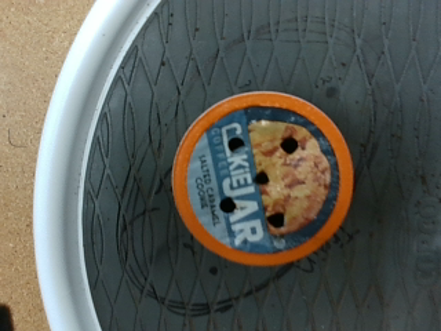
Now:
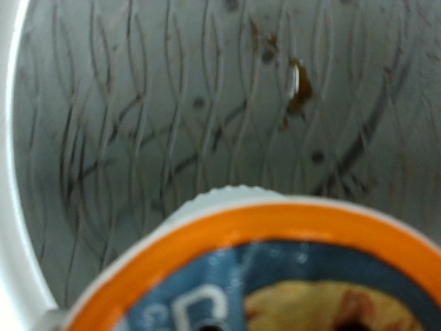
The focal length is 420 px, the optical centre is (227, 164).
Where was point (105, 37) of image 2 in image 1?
[160, 120]
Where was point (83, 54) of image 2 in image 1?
[143, 131]
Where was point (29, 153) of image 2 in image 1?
[95, 201]
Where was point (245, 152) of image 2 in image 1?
hidden
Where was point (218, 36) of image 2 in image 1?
hidden
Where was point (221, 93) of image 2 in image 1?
hidden
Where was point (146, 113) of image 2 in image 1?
hidden
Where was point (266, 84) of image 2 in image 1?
hidden
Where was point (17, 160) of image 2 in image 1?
[85, 206]
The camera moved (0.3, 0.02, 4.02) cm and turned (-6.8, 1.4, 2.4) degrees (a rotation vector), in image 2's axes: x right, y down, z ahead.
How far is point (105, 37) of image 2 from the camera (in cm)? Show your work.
Match in image 1: (160, 120)
Lens distortion: small
Without the rotation = (160, 120) rotated by (6.8, -1.4, -2.4) degrees = (145, 72)
Disparity in x = 145 - 105 = 40 px
Pixels from centre = 145 - 227 = -82 px
Depth = (focal length * move right - pixels from centre * move ahead) / disparity = (420 * 0.3 - (-82) * 4.02) / 40 = (126 - (-329.64)) / 40 = 455.64 / 40 = 11.4 cm
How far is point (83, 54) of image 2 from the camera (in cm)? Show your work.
Match in image 1: (143, 131)
Lens distortion: small
Without the rotation = (143, 131) rotated by (6.8, -1.4, -2.4) degrees = (128, 84)
Disparity in x = 128 - 83 = 45 px
Pixels from centre = 128 - 227 = -99 px
Depth = (focal length * move right - pixels from centre * move ahead) / disparity = (420 * 0.3 - (-99) * 4.02) / 45 = (126 - (-397.98)) / 45 = 523.98 / 45 = 11.6 cm
